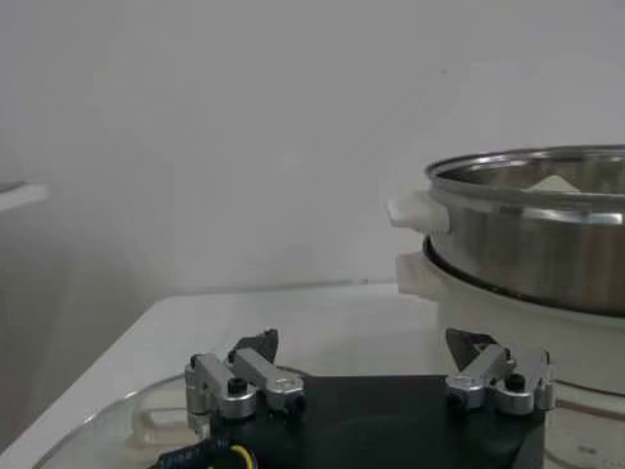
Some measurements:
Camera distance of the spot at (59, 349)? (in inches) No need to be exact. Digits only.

31

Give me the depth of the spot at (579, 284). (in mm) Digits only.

241

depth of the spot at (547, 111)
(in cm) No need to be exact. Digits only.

60

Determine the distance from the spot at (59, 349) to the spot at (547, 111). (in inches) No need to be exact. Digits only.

37

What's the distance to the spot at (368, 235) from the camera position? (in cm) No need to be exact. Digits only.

68

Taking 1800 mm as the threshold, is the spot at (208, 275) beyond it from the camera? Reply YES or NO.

NO

